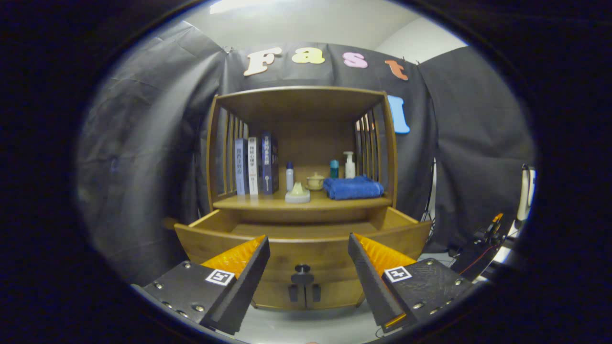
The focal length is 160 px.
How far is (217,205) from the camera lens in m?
0.405

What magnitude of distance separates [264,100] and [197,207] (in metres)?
0.743

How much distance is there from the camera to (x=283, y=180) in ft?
2.437

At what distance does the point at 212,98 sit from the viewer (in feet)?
2.497

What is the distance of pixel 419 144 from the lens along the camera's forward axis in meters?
0.838

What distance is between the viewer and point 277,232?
47.8 centimetres

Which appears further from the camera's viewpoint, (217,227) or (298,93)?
(298,93)

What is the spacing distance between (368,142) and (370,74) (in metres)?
0.710

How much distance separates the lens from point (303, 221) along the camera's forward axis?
56.9cm

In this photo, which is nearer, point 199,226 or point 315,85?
point 199,226

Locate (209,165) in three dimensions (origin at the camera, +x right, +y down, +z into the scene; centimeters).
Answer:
(-29.6, -4.4, 39.9)

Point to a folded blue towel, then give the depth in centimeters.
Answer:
(352, 187), 46.7 centimeters

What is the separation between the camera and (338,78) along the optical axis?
786 mm

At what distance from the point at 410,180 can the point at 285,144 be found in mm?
813

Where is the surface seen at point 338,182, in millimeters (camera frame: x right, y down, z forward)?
(103, 17, 531)

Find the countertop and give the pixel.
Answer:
[268, 202]

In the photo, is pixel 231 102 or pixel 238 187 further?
pixel 238 187

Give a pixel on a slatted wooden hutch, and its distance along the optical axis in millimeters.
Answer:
[299,95], 440 millimeters

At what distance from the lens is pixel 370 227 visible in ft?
1.616

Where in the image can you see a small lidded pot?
(315,180)

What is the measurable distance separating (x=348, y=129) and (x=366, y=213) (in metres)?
0.477
